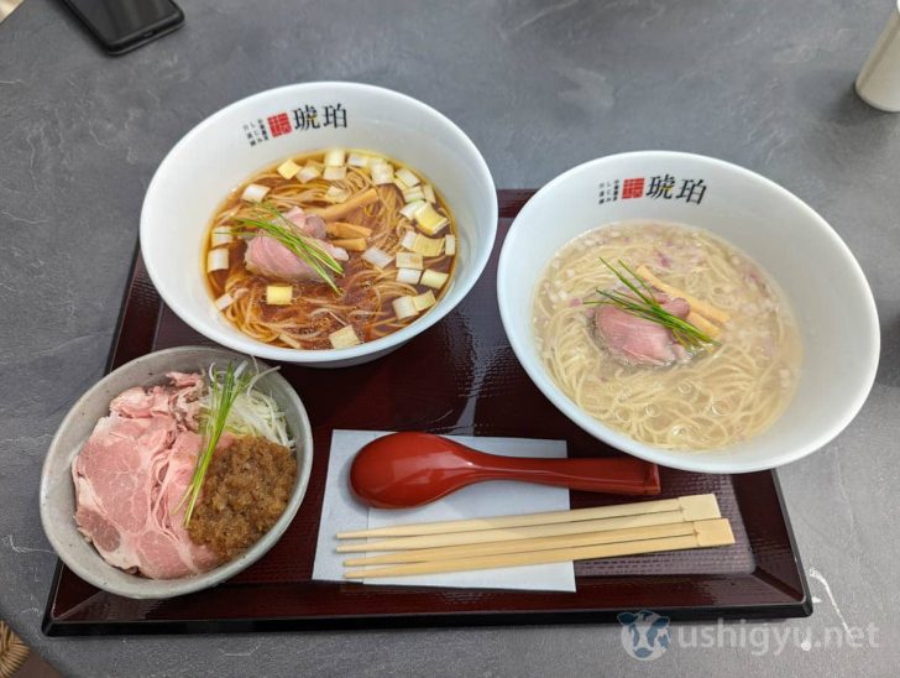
Not the length, the width: how wide is the white ceramic ramen bowl seen at (746, 229)?
1) 20.8 centimetres
2) 10.1 centimetres
Answer: 1
Not the length, the width: how wide is the chopstick seen at (570, 552)? (Unit: centimeters)
Answer: 0.6 centimetres
Not the length, the width: how wide is the pair of wooden chopsticks seen at (538, 538)?
1) 8.7 centimetres
2) 4.5 centimetres
3) 2.3 centimetres
Answer: 3
Not the length, the width: how wide is the ramen bowl with pale clear broth seen at (686, 311)?
1) 21.5 centimetres
2) 10.2 centimetres
Answer: 1
